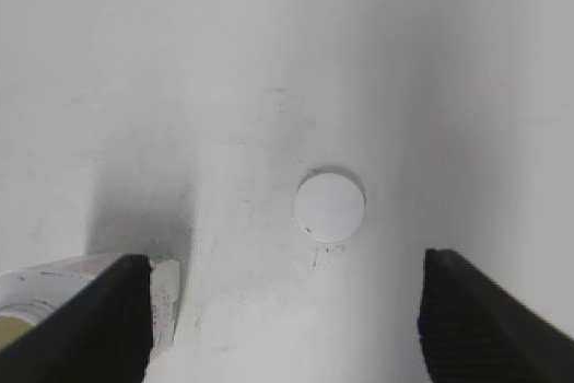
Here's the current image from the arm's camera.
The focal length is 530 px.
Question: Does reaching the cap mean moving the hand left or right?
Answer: right

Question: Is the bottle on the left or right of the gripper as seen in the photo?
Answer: left

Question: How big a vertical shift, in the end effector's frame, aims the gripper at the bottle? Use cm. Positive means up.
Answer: -5.3

